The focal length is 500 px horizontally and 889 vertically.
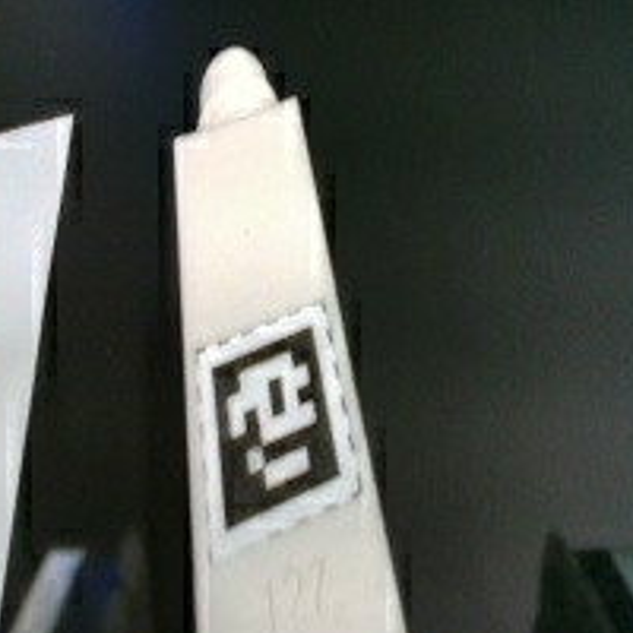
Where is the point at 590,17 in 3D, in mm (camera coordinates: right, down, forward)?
(97, -60, 179)

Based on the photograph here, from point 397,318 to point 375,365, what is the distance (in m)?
0.011

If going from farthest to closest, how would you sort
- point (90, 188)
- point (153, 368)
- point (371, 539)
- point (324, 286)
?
point (90, 188)
point (153, 368)
point (324, 286)
point (371, 539)

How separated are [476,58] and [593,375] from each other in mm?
79

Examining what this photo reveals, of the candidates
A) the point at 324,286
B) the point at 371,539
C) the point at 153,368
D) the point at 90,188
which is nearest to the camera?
the point at 371,539

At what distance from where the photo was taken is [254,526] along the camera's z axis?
82mm

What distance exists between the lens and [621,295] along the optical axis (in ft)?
0.432

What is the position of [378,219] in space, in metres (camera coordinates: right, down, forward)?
(0.018, -0.016, 0.148)

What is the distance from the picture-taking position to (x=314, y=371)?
92 millimetres

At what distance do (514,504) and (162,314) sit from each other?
3.73 inches

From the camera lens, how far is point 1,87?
0.188 metres

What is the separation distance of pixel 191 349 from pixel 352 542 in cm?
3.9

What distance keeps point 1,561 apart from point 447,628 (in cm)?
10.0

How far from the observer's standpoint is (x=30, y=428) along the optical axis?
5.07 inches

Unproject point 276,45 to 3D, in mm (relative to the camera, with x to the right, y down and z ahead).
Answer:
(-15, -57, 186)

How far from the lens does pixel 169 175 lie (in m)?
0.163

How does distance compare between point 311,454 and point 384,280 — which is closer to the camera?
point 311,454

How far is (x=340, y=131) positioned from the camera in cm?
16.5

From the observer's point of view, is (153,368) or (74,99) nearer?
(153,368)

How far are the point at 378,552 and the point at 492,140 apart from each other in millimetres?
106

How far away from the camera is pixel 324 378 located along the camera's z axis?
0.092 metres

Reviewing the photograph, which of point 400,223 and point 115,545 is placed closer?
point 115,545

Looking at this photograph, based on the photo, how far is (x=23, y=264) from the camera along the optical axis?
0.495ft
